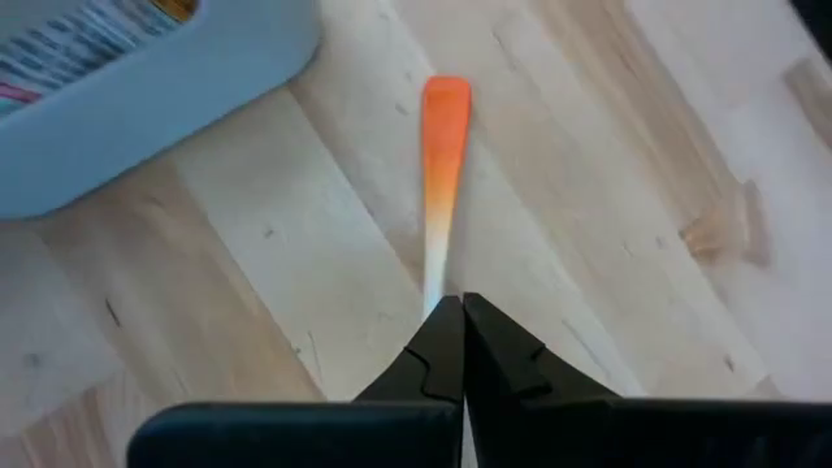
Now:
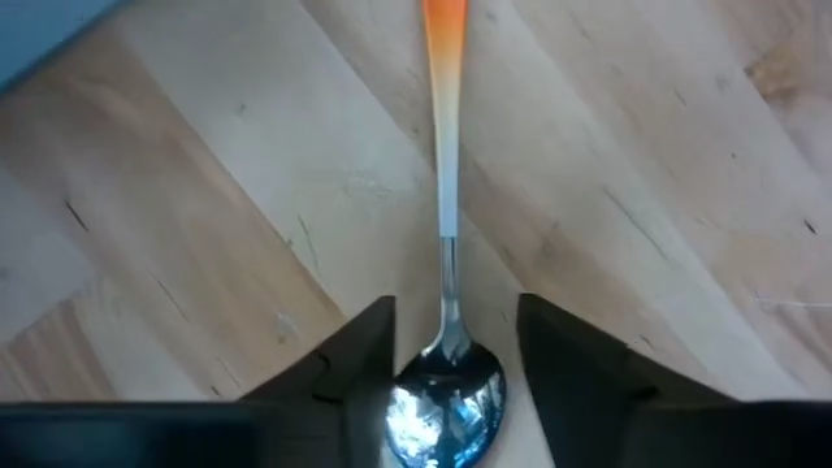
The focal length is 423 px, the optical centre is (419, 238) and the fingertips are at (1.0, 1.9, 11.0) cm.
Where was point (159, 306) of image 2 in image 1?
[172, 396]
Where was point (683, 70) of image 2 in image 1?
[630, 229]
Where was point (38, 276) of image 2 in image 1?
[69, 366]
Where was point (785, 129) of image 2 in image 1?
[711, 282]
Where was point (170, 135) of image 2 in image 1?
[206, 252]
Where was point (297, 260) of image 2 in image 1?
[302, 366]
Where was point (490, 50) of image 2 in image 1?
[479, 201]
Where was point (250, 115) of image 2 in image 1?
[277, 239]
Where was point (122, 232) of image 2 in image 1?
[151, 331]
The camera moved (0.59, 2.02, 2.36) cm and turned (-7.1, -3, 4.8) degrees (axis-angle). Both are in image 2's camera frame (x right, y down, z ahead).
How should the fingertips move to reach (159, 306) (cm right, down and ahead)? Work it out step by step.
In image 1: (172, 396)
Lens distortion: small
Corrected for the turn = (172, 396) rotated by (7.1, 3, -4.8) degrees = (221, 353)
Disparity in x = 221 - 159 = 62 px
Pixels from centre = 221 - 419 = -198 px
Depth = (focal length · move right - pixels from centre · move ahead) / disparity = (423 · 0.59 - (-198) · 2.36) / 62 = (249.57 - (-467.28)) / 62 = 716.85 / 62 = 11.6 cm
Right of the camera = (x - centre x) · depth / focal length = (159 - 419) · 11.6 / 423 = -7.1 cm
Down from the camera = (y - centre y) · depth / focal length = (306 - 238) · 11.6 / 423 = 1.9 cm
Offset = (right, down, depth) - fingertips = (-7.1, 1.9, 11.6) - (1.0, 1.9, 11.0) = (-8.1, 0.0, 0.6) cm
Between the fingers? no
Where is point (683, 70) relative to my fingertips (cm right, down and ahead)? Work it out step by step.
In image 1: (630, 229)
Lens distortion: small
Corrected for the turn = (630, 229) rotated by (7.1, 3, -4.8) degrees = (658, 156)
Disparity in y = 156 - 70 = 86 px
Pixels from centre = 156 - 238 = -82 px
Depth = (focal length · move down - pixels from centre · move ahead) / disparity = (423 · 2.02 - (-82) · 2.36) / 86 = (854.46 - (-193.52)) / 86 = 1047.98 / 86 = 12.2 cm
Right of the camera = (x - centre x) · depth / focal length = (683 - 419) · 12.2 / 423 = 7.6 cm
Down from the camera = (y - centre y) · depth / focal length = (70 - 238) · 12.2 / 423 = -4.8 cm
Offset = (right, down, depth) - fingertips = (7.6, -4.8, 12.2) - (1.0, 1.9, 11.0) = (6.6, -6.7, 1.2) cm
Between the fingers? no
